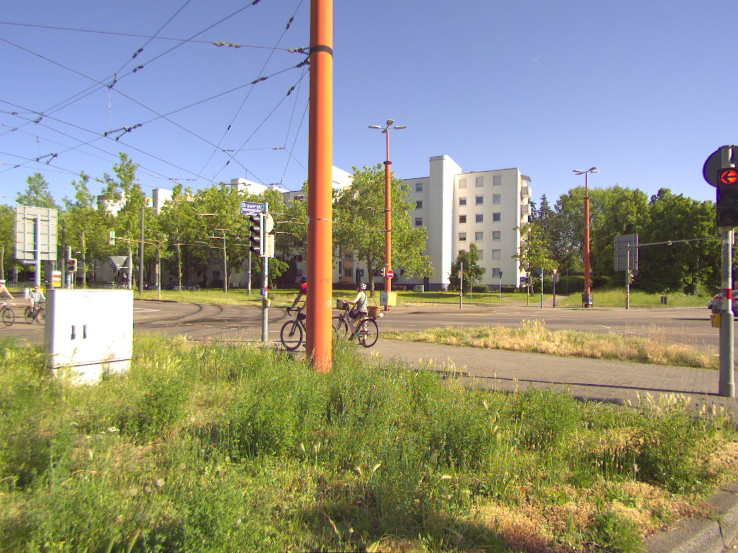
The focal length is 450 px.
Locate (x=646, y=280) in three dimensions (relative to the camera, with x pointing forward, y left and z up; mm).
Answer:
(59759, -35169, -496)

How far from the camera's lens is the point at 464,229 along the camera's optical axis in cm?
7389

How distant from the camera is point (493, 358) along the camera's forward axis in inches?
382

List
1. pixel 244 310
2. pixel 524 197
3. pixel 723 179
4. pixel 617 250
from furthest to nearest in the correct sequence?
pixel 524 197 → pixel 617 250 → pixel 244 310 → pixel 723 179

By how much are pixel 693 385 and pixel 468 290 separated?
56141mm

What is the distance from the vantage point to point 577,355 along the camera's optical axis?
10066 millimetres

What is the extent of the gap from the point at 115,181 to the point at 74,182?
945 centimetres

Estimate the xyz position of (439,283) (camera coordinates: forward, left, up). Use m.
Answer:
(71.21, -10.85, -1.03)

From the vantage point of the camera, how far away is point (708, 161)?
7.19m

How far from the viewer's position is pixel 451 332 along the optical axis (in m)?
13.6

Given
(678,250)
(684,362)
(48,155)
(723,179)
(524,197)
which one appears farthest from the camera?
(524,197)

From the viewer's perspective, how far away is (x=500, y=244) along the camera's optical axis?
71504 millimetres

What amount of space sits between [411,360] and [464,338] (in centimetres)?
376

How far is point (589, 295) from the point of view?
5421cm

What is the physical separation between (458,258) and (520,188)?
20.6 metres

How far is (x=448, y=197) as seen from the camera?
240 ft

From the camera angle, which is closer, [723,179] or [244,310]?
[723,179]

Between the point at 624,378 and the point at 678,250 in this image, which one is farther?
the point at 678,250

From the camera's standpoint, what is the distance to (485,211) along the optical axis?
2857 inches

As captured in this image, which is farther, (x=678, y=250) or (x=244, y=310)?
(x=678, y=250)

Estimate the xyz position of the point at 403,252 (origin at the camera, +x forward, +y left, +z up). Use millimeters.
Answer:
(53820, -4057, 2710)

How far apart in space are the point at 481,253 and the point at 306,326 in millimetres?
67832

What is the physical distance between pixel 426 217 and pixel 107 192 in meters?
48.7
